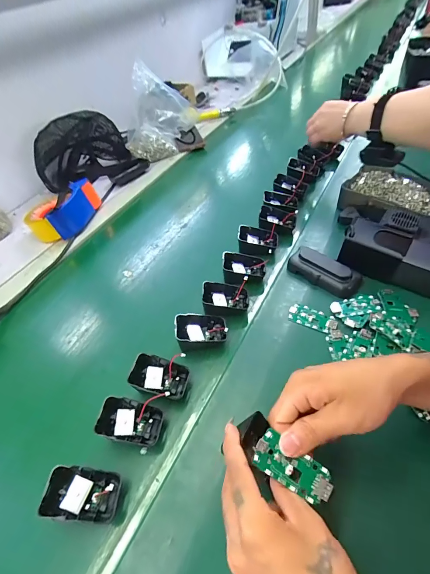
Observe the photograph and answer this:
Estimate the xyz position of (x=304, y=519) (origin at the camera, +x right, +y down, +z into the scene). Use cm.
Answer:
(6.6, 17.2, 22.8)

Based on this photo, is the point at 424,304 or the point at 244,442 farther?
the point at 424,304

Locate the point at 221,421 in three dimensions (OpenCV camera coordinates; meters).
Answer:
(0.007, 0.153, 0.351)

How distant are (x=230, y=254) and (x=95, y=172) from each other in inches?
21.72

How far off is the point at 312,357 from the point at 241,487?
0.204m

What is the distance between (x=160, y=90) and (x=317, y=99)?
2.702 feet

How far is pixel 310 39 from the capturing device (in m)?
1.563

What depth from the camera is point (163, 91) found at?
762mm

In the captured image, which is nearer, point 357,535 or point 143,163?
point 357,535

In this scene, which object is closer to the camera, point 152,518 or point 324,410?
point 324,410

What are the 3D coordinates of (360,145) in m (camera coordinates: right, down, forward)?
(0.329, -0.320, 0.695)

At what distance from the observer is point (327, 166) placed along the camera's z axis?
28.48 inches

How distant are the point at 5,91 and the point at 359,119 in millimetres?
1831

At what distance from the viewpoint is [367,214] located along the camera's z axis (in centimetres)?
55.0

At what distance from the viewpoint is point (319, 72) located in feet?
4.435

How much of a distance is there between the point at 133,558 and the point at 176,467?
3.08 inches

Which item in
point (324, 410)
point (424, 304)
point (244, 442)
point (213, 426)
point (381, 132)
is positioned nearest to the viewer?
point (324, 410)

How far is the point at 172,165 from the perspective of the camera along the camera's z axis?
86.8 centimetres

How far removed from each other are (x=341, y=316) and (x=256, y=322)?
4.62 inches

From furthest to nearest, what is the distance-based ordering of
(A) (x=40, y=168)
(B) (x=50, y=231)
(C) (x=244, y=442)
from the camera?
(A) (x=40, y=168) → (B) (x=50, y=231) → (C) (x=244, y=442)

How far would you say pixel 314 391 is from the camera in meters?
0.259

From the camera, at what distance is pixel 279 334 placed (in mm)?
420

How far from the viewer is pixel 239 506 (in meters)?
0.220
